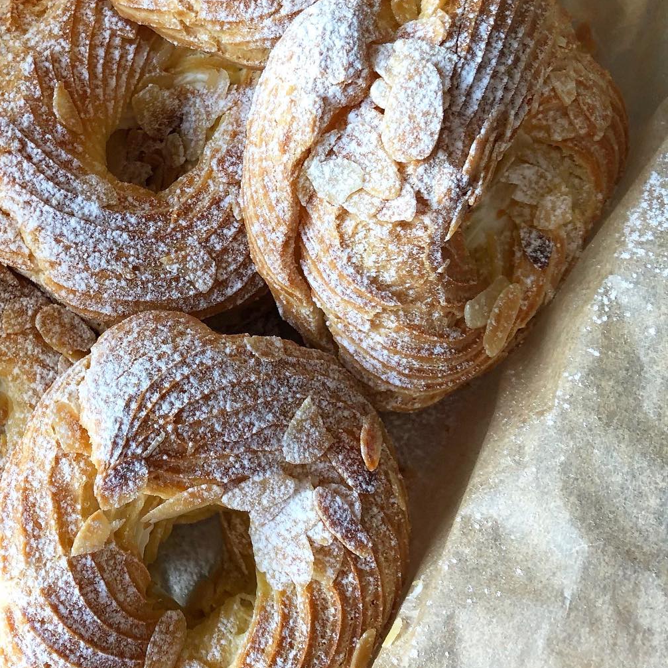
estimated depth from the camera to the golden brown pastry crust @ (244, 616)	10.1 inches
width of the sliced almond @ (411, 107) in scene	0.4 inches
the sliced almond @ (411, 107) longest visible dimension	0.7 inches
